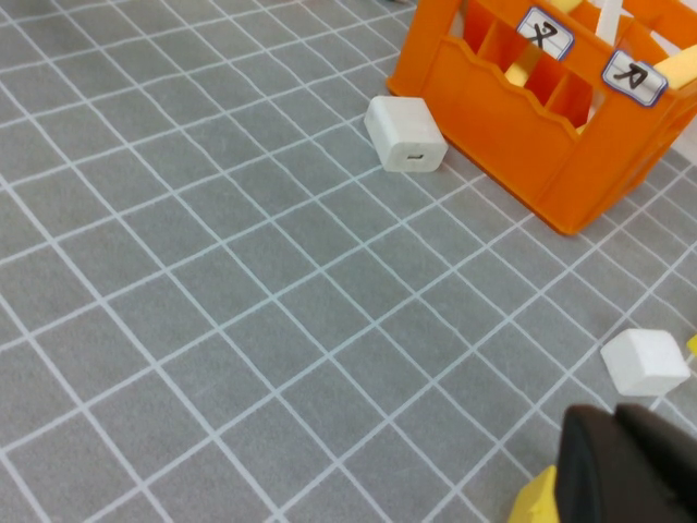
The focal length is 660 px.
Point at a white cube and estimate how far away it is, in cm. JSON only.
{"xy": [646, 362], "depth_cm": 39.6}
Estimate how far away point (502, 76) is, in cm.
48.5
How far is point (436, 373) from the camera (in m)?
0.382
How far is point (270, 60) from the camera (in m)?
0.533
